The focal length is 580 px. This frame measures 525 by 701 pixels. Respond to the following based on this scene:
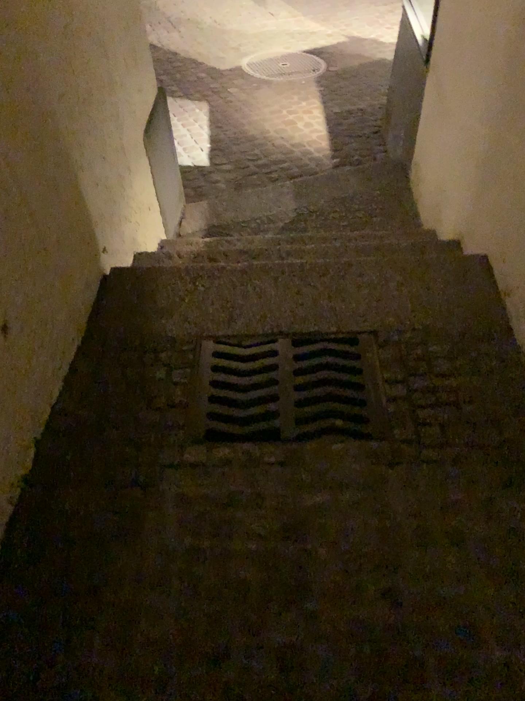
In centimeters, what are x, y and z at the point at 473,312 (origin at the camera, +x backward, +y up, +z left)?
(-176, 9, -65)

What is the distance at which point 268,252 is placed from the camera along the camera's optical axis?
93.5 inches

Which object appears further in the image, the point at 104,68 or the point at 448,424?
the point at 104,68

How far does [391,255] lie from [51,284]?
3.69 feet

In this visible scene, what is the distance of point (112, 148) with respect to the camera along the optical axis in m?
2.01

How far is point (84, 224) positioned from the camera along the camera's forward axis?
1754mm

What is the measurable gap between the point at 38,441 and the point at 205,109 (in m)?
3.49

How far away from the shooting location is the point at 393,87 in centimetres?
346

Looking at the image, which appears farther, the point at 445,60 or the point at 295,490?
the point at 445,60

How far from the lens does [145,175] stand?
7.95 ft

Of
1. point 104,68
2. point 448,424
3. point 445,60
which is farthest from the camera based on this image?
point 445,60

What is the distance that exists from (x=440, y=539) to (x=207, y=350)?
0.82m

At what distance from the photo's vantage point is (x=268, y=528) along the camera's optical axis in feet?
4.23

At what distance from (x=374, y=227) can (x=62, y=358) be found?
1774 mm

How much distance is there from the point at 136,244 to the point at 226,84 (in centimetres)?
290

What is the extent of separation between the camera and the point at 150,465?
4.69ft

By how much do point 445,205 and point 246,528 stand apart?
69.3 inches

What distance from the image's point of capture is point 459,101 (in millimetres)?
2271

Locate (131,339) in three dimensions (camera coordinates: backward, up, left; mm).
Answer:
(-1751, 11, 394)

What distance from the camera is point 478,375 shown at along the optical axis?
1.59 metres

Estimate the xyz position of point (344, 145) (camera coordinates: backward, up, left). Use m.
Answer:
(-3.88, 1.33, -0.56)

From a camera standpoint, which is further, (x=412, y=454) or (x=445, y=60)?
(x=445, y=60)

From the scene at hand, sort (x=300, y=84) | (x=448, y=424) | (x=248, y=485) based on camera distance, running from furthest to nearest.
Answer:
(x=300, y=84), (x=448, y=424), (x=248, y=485)
